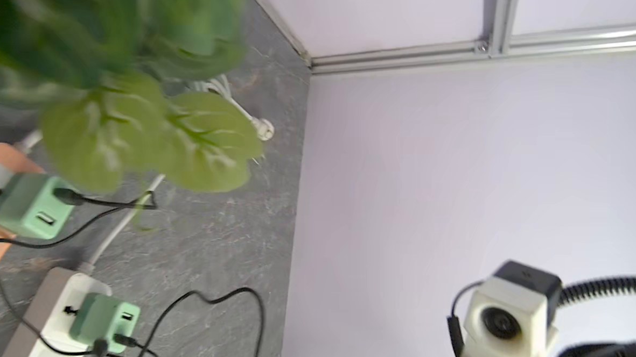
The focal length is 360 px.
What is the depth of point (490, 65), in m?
0.742
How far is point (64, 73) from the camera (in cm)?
9.7
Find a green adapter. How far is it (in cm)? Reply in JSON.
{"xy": [29, 211], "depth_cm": 24.5}
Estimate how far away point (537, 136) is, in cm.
70.1
